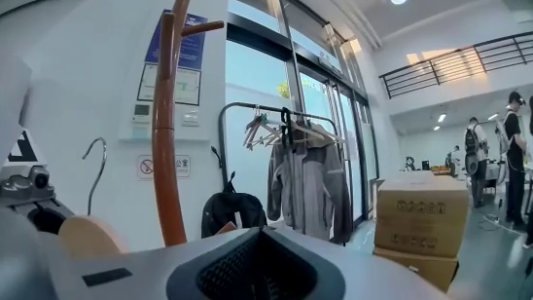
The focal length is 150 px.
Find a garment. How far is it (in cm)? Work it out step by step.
Position in the image: (306, 183)
Endpoints: (267, 189), (347, 189)
Span in pixels = 347 - 267 = 80 px
Physical span: about 54.9 cm
Depth = focal length * physical span / span in pixels = 150 * 54.9 / 80 = 102.9 cm
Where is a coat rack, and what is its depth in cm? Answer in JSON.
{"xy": [168, 180], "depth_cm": 17.6}
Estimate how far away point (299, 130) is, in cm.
93.8
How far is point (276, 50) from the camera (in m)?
1.517
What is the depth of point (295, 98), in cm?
154.2
